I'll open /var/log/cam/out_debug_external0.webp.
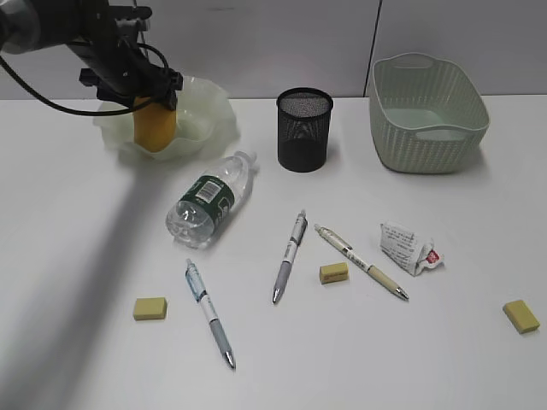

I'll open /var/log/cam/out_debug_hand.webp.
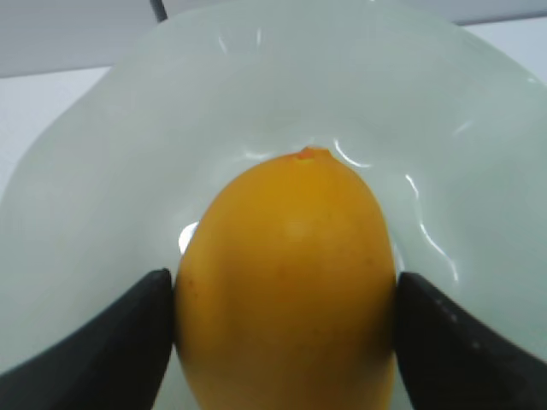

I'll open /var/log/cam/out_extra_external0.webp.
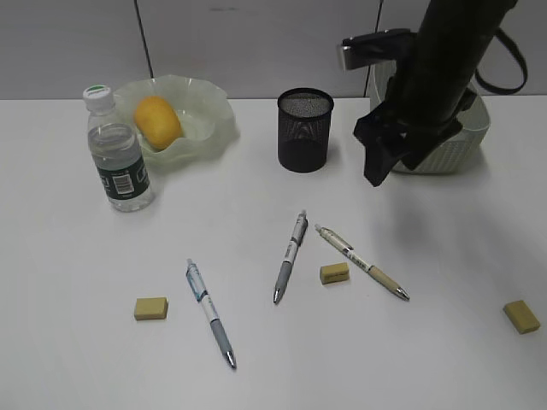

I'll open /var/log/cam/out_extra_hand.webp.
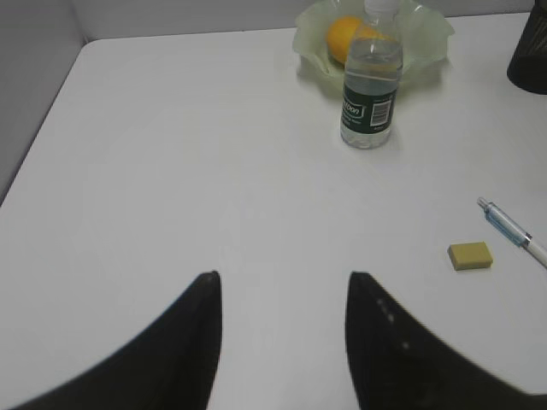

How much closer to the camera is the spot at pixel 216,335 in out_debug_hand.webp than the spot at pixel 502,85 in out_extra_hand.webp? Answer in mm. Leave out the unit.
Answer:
458
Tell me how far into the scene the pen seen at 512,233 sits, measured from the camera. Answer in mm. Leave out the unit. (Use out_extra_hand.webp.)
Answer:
400
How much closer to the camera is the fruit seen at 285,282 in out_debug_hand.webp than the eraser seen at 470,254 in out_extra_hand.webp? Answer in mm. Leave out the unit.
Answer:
286
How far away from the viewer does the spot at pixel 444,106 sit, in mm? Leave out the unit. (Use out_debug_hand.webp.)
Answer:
162
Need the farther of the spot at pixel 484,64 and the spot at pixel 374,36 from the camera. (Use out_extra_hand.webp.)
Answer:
spot at pixel 484,64
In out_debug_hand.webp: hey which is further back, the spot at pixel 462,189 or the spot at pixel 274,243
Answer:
spot at pixel 462,189
